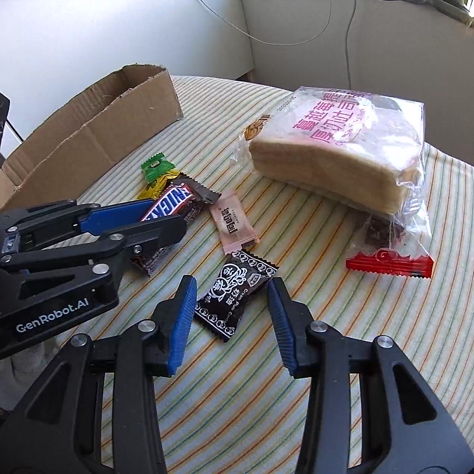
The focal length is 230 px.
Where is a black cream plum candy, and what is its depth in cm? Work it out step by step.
Location: (236, 294)
Edges: (208, 327), (258, 256)
Size in pixels = sqrt((258 - 208)**2 + (327 - 256)**2) = 87 px
Actual size ~ 4.8 cm
Distance = focal length * actual size / size in pixels = 230 * 4.8 / 87 = 12.7 cm
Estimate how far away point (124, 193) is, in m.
0.189
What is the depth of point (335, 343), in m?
0.063
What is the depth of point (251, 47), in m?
0.520
